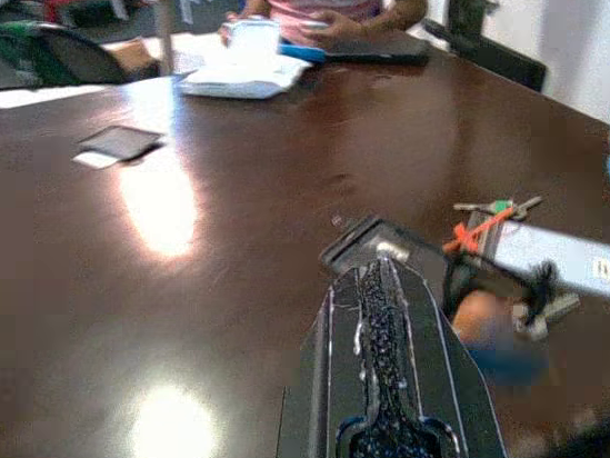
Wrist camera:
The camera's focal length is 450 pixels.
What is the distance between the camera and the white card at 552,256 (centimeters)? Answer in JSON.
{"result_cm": 31.6}

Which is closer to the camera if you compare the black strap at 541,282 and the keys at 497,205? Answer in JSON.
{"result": "black strap"}

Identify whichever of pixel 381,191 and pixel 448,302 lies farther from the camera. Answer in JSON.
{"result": "pixel 381,191"}

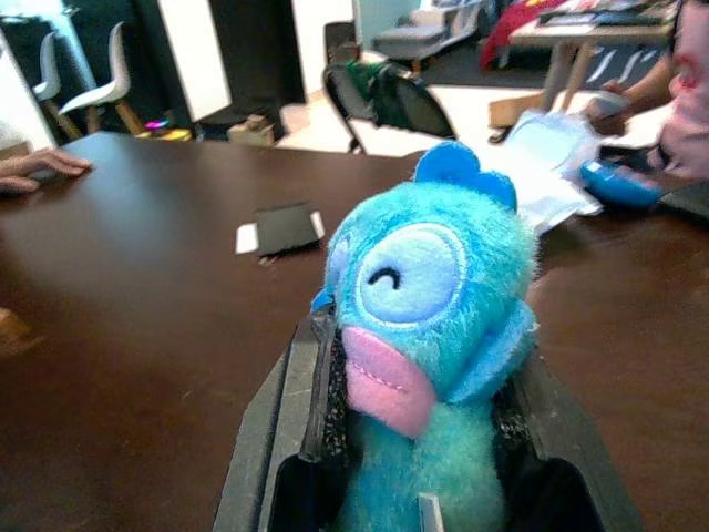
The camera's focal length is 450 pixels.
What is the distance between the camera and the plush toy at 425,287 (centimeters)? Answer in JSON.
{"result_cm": 7.7}

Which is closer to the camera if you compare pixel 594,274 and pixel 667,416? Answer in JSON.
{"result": "pixel 667,416"}

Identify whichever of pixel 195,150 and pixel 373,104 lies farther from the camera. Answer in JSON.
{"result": "pixel 373,104"}

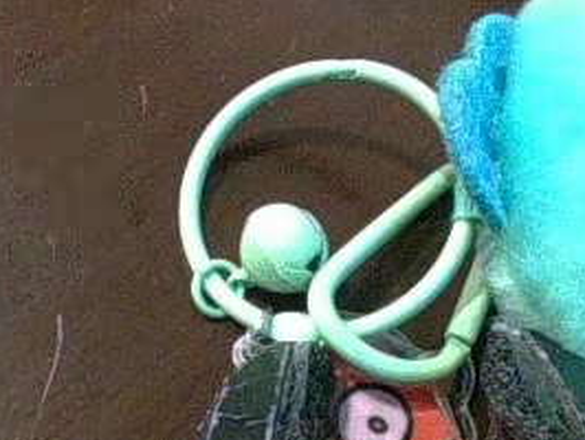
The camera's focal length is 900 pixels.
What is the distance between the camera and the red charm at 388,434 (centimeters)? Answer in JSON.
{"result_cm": 11.8}

